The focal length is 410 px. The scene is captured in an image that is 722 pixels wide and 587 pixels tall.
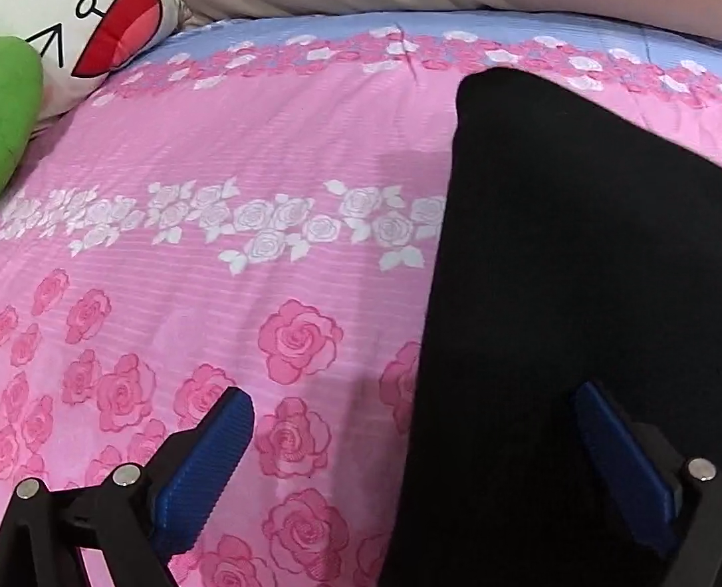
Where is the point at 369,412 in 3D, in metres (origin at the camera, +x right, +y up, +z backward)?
(0.002, -0.044, -0.148)

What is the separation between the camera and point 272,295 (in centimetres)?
18.9

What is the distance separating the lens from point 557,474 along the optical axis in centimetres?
10.1

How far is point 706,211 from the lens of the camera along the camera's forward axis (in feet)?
0.406

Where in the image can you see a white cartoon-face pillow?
(59,8)

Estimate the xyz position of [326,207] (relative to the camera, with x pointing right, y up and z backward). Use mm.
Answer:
(-19, 47, -221)

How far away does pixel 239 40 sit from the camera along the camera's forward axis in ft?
1.519

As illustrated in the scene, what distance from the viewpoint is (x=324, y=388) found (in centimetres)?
15.7

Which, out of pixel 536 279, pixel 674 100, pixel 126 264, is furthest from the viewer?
pixel 674 100

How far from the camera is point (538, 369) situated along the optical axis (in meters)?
0.115

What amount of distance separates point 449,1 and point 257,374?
1.619 feet

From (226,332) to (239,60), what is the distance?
37.9cm

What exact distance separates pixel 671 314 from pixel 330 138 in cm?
23.3

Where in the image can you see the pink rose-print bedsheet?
[280,154]

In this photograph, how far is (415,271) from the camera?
0.613 feet

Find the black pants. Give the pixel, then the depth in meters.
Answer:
[644, 262], 0.119 meters

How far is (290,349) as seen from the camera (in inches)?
6.68

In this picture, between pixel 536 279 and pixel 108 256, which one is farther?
pixel 108 256

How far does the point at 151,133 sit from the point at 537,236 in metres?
0.344

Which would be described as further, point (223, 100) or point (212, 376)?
point (223, 100)
